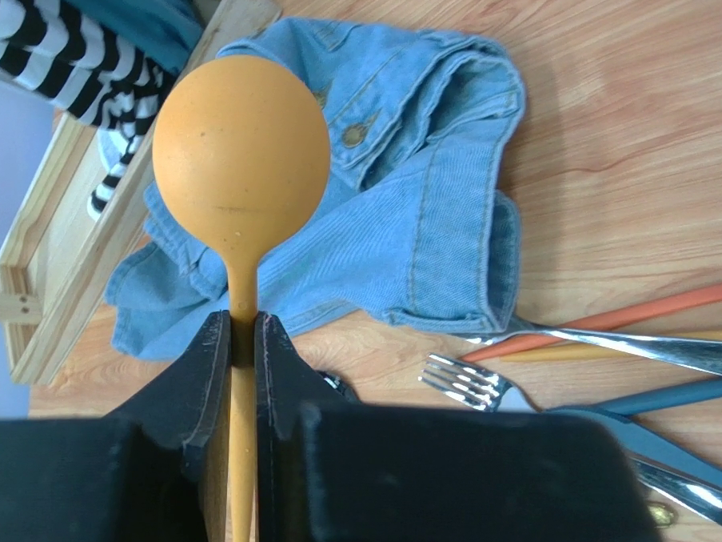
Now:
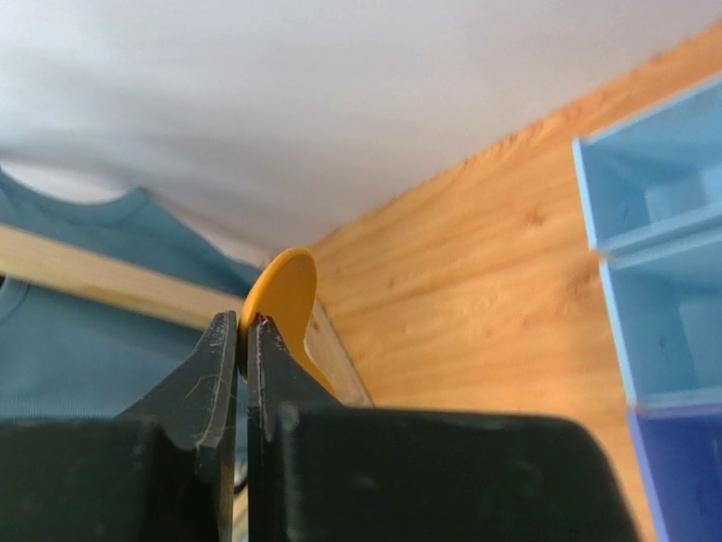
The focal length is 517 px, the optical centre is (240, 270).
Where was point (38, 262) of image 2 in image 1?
out of view
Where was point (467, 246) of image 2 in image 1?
out of view
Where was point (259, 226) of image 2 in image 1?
out of view
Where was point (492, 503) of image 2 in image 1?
on the gripper
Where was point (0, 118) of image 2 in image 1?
out of view
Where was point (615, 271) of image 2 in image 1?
out of view
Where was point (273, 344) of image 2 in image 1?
on the gripper
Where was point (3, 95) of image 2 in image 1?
out of view
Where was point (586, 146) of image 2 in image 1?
out of view
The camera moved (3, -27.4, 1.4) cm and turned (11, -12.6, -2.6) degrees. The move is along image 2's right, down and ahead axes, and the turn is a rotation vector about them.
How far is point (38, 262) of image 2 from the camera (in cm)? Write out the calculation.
In image 1: out of view, so can't triangulate
Depth: about 43.0 cm
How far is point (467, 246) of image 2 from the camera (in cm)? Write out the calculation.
In image 1: out of view, so can't triangulate
Depth: about 44.7 cm
